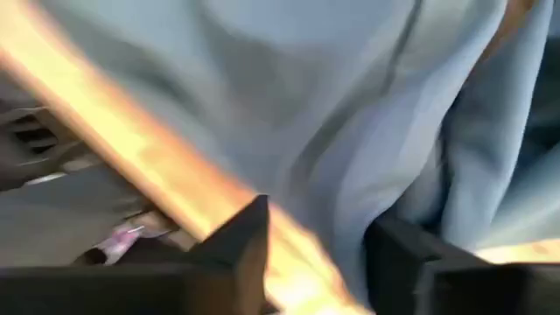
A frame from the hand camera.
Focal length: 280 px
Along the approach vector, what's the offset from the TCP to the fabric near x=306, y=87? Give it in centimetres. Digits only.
9.0
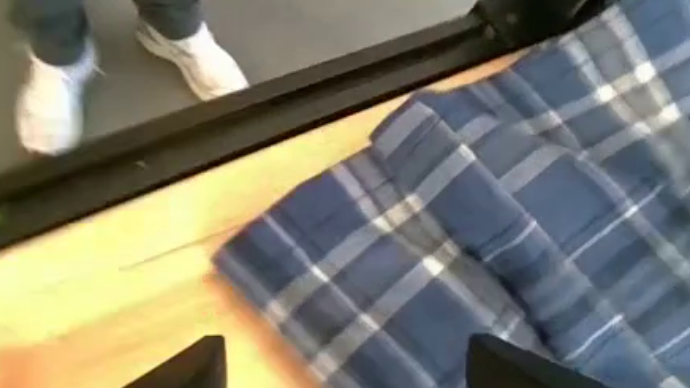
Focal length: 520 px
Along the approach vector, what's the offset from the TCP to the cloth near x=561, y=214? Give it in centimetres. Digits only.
5.8
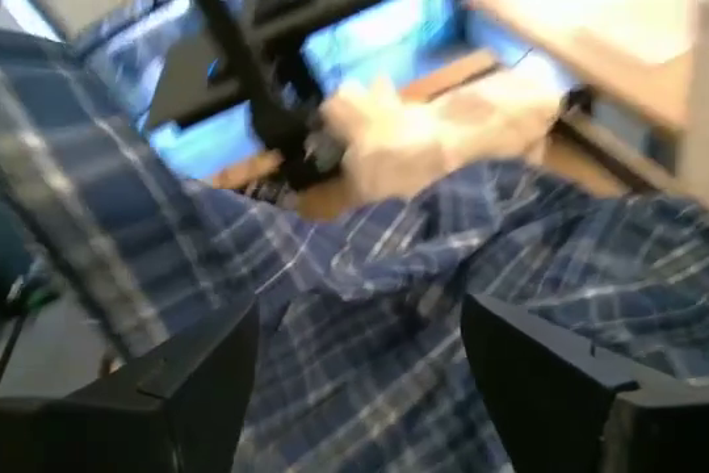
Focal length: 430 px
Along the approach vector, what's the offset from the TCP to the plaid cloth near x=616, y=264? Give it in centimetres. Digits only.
23.8
